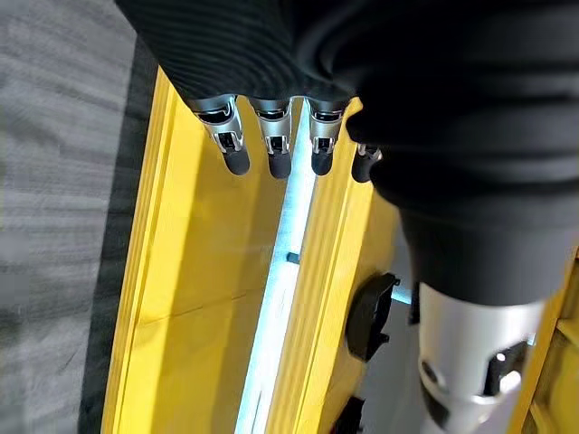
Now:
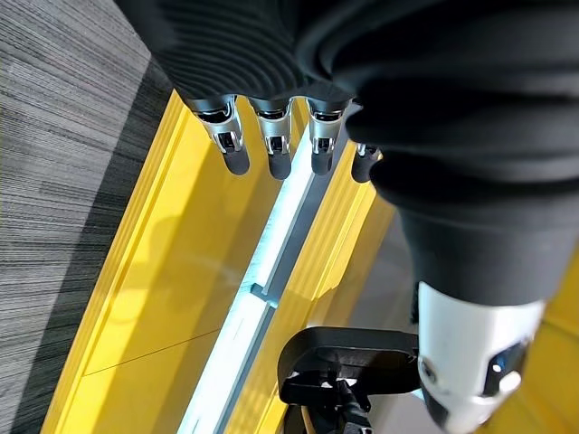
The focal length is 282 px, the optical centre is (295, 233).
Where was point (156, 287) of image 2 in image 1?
[192, 240]
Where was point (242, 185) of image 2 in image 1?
hidden
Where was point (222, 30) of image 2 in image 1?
on the gripper
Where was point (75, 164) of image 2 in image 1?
[89, 125]
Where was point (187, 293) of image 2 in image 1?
[227, 250]
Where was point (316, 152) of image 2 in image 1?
on the gripper
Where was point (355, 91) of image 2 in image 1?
on the gripper
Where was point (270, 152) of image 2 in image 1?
on the gripper
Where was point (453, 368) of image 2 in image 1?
on the gripper
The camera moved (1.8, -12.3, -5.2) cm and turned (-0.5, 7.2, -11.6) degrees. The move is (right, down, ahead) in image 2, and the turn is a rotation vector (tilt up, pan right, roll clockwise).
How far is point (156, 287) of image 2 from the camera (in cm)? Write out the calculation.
In image 1: (192, 240)
Lens distortion: small
Corrected for the turn = (192, 240) rotated by (0.5, -7.2, 11.6) degrees = (151, 212)
Parallax in y = 212 - 287 = -75 px
Pixels from centre = 212 - 233 = -21 px
Depth = (focal length * move down - pixels from centre * move ahead) / parallax = (282 * (-12.3) - (-21) * (-5.2)) / (-75) = (-3468.6 - 109.2) / (-75) = -3577.8 / (-75) = 47.7 cm
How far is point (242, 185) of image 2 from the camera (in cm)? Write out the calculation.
In image 1: hidden, so can't triangulate
Depth by eye: about 60.7 cm
